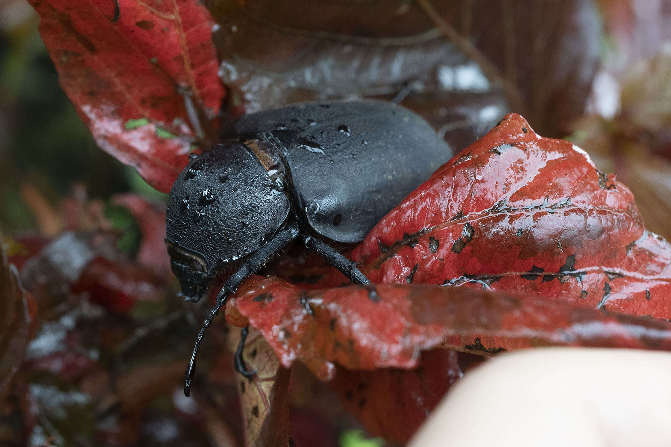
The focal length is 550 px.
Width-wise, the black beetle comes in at 27 millimetres.
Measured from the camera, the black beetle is 75 millimetres away.
